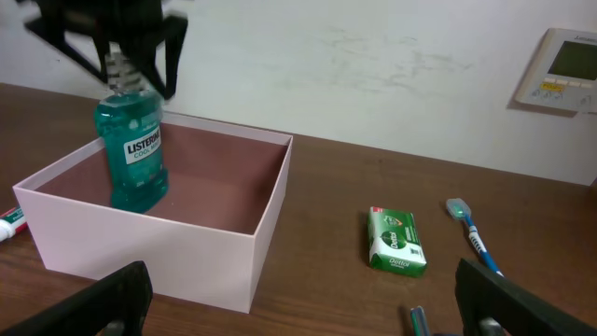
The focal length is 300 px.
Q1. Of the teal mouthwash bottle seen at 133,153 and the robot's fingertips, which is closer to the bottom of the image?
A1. the robot's fingertips

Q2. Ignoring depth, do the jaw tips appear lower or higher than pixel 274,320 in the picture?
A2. higher

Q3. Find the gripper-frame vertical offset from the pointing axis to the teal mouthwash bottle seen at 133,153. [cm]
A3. down: 4.4 cm

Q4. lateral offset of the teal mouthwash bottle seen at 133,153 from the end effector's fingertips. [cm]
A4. left: 16.6 cm

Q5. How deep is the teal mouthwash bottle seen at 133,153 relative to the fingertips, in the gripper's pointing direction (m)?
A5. about 0.212 m

